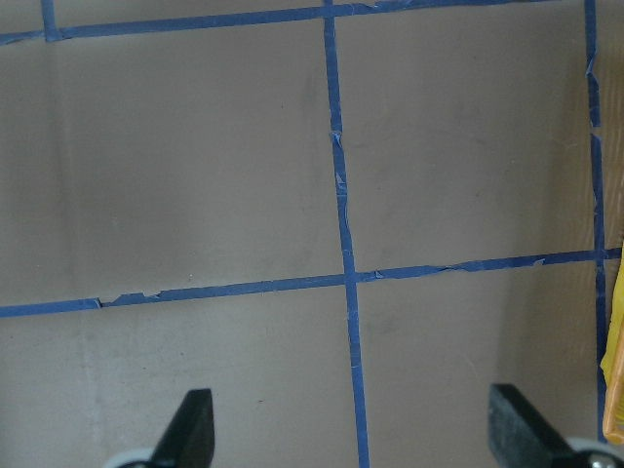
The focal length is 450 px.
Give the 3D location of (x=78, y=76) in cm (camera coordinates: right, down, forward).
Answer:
(-21.0, -13.6, 39.4)

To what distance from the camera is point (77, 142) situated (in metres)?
0.399

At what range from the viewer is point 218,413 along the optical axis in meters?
0.426

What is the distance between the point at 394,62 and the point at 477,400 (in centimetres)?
32.7

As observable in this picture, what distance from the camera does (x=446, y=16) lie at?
401 mm

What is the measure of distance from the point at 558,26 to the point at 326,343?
14.13 inches

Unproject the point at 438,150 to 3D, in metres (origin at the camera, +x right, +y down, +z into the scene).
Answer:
(0.110, -0.073, 0.412)

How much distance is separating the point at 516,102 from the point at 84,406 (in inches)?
19.23

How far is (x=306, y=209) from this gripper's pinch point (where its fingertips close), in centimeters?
26.6

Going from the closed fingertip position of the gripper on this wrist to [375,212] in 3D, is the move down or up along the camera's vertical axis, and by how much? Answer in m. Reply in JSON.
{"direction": "up", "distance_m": 0.077}

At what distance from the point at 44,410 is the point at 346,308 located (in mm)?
299

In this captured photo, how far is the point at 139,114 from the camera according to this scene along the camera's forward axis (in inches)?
15.70

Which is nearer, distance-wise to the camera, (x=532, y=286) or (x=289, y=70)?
(x=289, y=70)

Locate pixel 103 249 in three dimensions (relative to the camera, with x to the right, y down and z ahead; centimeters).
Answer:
(-19.4, 1.6, 40.8)

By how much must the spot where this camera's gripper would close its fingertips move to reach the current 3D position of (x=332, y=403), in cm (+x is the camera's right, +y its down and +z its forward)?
(0.4, 10.4, 26.9)

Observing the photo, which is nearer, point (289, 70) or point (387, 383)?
point (289, 70)

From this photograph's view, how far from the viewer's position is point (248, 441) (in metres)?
0.429

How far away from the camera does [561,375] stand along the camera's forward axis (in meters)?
0.435

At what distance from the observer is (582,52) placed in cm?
40.8

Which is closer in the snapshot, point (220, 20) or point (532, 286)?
point (220, 20)

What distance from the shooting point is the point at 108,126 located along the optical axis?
399mm

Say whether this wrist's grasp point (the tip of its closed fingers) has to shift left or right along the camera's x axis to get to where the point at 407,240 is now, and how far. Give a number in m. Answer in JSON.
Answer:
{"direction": "right", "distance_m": 0.072}

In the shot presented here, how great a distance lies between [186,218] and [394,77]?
22.6cm

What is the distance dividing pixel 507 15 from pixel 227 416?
450 millimetres

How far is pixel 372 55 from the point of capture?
402mm
